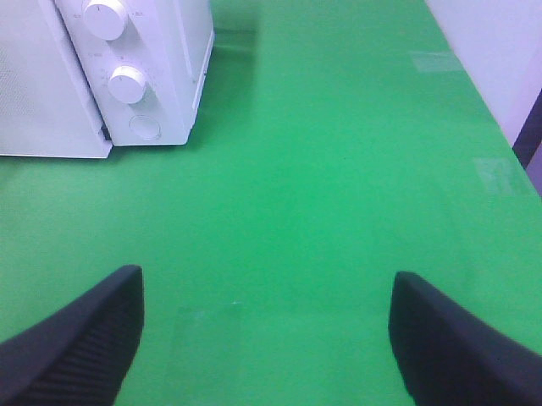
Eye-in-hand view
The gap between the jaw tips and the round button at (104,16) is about 14 in.
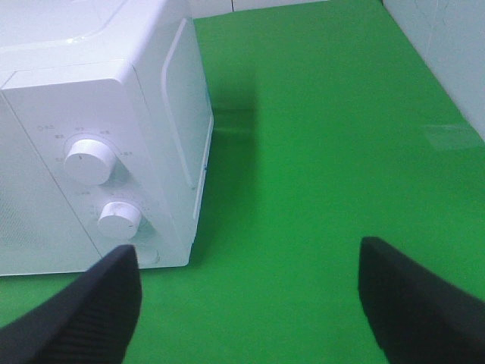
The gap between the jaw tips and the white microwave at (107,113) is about 8 in.
